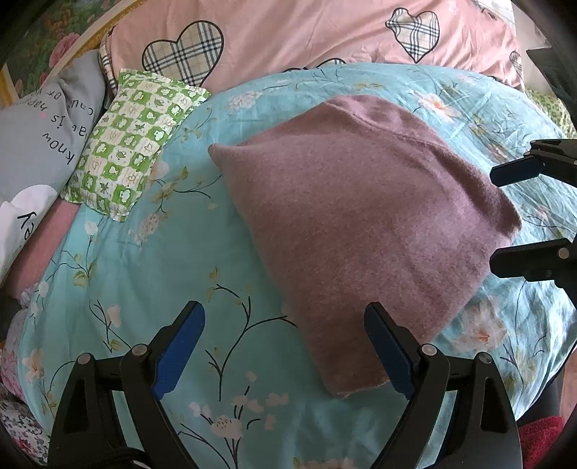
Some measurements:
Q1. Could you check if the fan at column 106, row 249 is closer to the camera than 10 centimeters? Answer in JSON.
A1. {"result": null}

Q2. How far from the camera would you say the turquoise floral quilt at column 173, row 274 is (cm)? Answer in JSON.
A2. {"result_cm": 22.8}

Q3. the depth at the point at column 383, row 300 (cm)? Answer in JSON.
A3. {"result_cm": 12.9}

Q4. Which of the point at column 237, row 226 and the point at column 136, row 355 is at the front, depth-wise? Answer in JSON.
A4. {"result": "point at column 136, row 355"}

